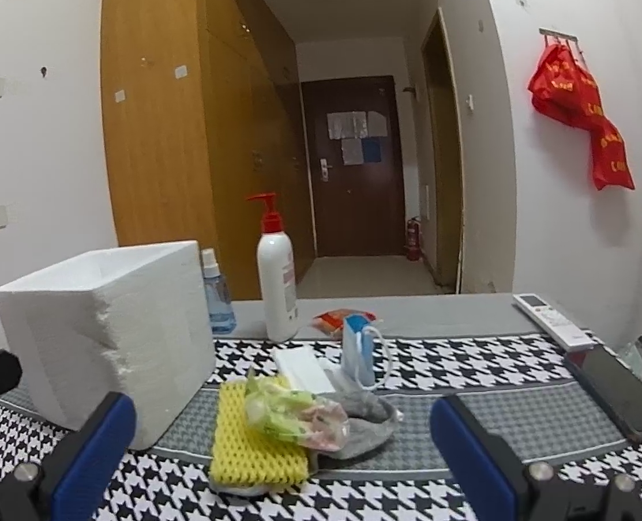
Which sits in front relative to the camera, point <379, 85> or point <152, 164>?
point <152, 164>
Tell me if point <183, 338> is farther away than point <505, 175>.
No
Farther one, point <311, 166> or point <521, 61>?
point <311, 166>
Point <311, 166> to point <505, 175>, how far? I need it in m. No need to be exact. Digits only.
2.8
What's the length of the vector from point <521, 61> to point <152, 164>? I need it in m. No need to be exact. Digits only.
1.7
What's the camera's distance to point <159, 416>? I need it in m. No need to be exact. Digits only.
0.3
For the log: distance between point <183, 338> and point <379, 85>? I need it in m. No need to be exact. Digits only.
3.9
